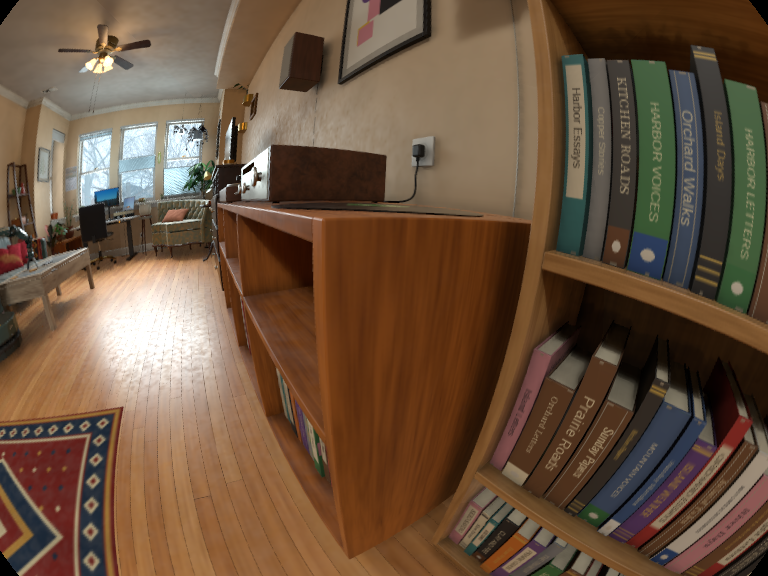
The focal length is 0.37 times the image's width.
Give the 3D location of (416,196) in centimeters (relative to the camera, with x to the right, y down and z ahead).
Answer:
(9.2, -26.0, 76.3)

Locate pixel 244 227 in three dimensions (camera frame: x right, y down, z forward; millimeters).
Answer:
(-292, -126, 527)

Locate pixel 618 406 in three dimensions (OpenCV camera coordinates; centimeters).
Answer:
(24.1, 12.2, 19.9)

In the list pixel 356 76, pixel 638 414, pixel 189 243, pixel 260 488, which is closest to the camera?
pixel 638 414

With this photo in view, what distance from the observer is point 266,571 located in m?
0.368

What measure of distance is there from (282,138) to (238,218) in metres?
1.553

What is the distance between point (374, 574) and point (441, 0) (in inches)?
59.92

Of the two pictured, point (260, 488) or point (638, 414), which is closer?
point (638, 414)

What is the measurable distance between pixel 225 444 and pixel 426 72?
1316 mm

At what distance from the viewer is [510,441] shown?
314 millimetres

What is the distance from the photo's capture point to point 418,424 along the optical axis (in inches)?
11.62

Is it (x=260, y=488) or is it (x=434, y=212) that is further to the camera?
(x=260, y=488)

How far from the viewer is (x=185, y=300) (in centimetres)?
184.8

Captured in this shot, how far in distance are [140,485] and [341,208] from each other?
0.997 m

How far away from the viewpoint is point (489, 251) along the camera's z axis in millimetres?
277

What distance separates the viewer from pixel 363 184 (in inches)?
23.98

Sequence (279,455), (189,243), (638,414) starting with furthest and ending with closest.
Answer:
(189,243) > (279,455) > (638,414)

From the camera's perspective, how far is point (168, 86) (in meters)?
2.576

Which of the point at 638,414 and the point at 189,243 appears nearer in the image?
the point at 638,414

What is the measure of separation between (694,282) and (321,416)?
0.379m

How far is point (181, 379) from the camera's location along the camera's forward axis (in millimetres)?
995

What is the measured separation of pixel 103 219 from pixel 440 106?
451.9cm

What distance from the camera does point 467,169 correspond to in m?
0.607
